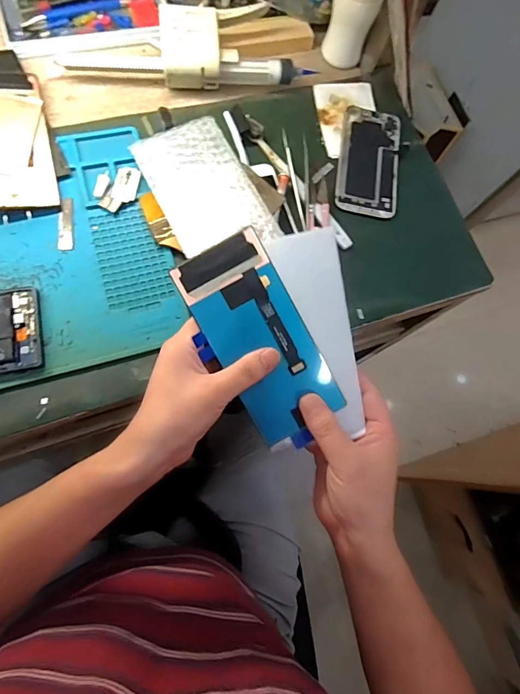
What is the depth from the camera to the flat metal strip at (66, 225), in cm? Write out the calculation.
Opposite edges: (65, 198), (65, 251)
Actual span across the view ≈ 5.3 cm
Span in the image = 251 − 198 = 53 px
Focal length ≈ 390 px
Distance from the camera = focal length × actual span / span in the image = 390 × 5.3 / 53 = 39.0 cm
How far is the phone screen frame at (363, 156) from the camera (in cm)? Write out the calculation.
Opposite edges: (376, 111), (363, 216)
Actual span across the view ≈ 12.3 cm
Span in the image = √((376 − 363)² + (216 − 111)²) = 106 px
Distance from the camera = focal length × actual span / span in the image = 390 × 12.3 / 106 = 45.3 cm
